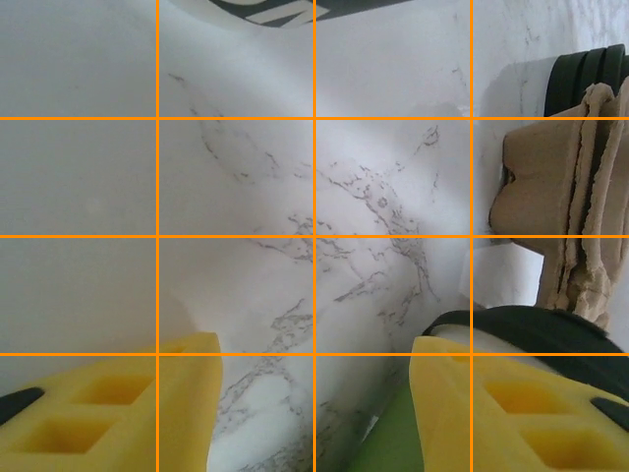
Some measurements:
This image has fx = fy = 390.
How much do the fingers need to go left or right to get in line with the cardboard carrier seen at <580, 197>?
right by 11.9 centimeters
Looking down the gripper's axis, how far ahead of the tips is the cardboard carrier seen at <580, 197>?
about 9.3 centimeters
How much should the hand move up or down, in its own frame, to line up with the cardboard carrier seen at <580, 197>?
up by 0.2 centimeters
